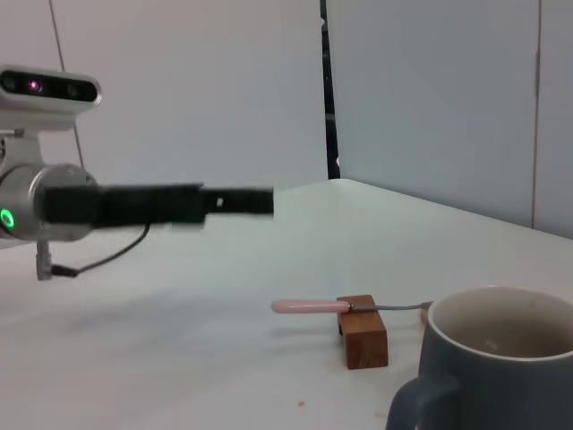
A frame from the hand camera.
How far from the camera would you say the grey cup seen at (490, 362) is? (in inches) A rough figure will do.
9 in

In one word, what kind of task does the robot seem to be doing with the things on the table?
Manipulation

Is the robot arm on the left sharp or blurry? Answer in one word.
Blurry

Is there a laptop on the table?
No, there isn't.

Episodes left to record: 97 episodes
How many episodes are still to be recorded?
There are 97 episodes left to record.

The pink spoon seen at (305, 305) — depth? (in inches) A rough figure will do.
16 in

